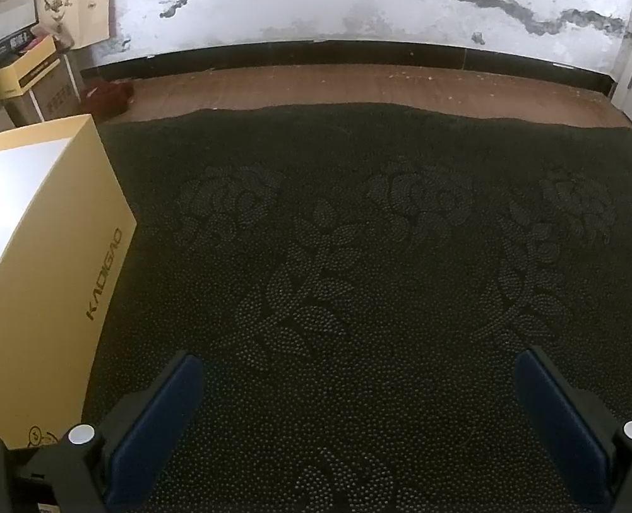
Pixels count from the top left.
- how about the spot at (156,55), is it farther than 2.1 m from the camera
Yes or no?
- no
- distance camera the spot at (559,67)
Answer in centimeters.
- Approximately 134.0 cm.
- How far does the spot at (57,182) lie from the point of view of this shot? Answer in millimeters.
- 187 mm from the camera.
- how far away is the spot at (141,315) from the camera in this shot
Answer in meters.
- I'd estimate 0.249 m.
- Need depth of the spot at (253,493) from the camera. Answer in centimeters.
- The depth is 18.0 cm.
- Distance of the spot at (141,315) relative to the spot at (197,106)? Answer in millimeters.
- Estimated: 1212 mm.
